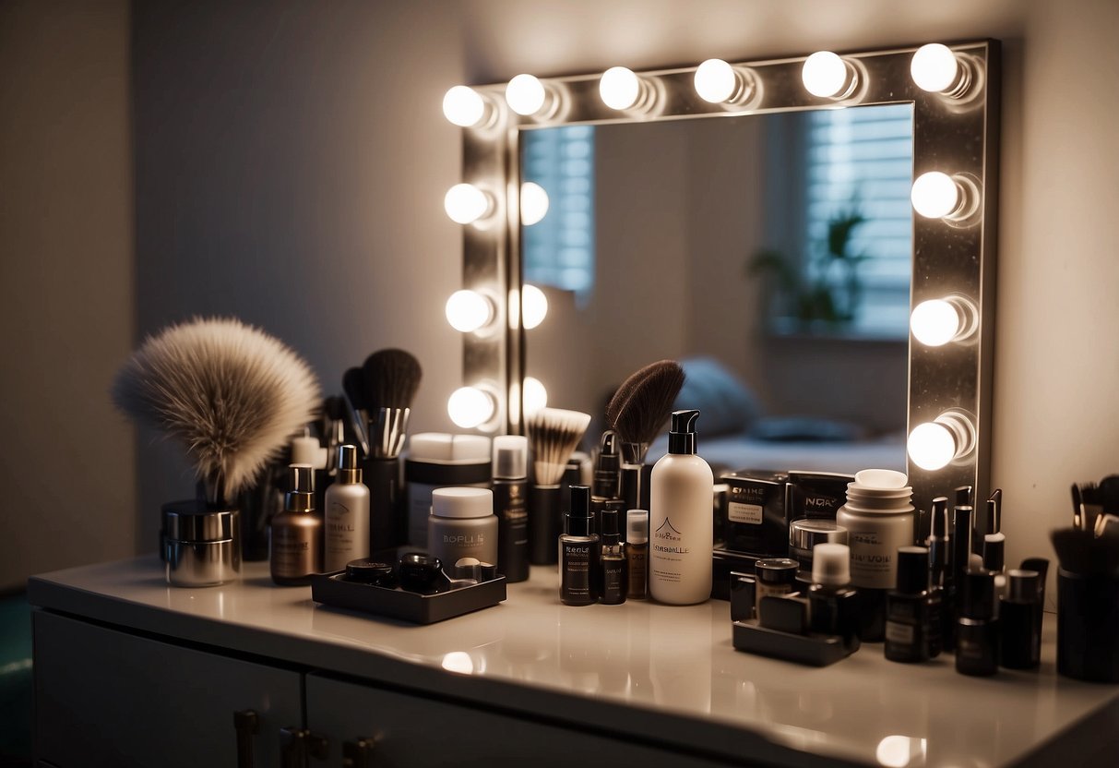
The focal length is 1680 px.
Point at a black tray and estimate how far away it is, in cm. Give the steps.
Position in the image: (405, 600)
Edges: (311, 594), (502, 600)
Apparent size = √((502 - 311)² + (600 - 594)²) = 191 px
Real size ≈ 15.7 cm
Distance = focal length × real size / apparent size = 1680 × 15.7 / 191 = 138.1 cm
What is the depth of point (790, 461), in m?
1.510
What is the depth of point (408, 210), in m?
1.736
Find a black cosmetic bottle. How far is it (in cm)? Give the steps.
Position in the image: (578, 552)
Edges: (577, 605), (579, 486)
Apparent size = √((579 - 577)² + (605 - 486)²) = 119 px
Real size ≈ 10.0 cm
Distance = focal length × real size / apparent size = 1680 × 10.0 / 119 = 141.2 cm
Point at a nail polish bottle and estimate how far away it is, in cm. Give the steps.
Position in the image: (977, 626)
Edges: (976, 675), (979, 571)
Apparent size = √((979 - 976)² + (675 - 571)²) = 104 px
Real size ≈ 7.7 cm
Distance = focal length × real size / apparent size = 1680 × 7.7 / 104 = 124.4 cm
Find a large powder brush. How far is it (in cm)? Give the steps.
Position in the image: (219, 396)
Edges: (124, 365), (301, 426)
Apparent size = √((301 - 124)² + (426 - 365)²) = 187 px
Real size ≈ 16.7 cm
Distance = focal length × real size / apparent size = 1680 × 16.7 / 187 = 150.0 cm
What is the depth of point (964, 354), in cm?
142.0
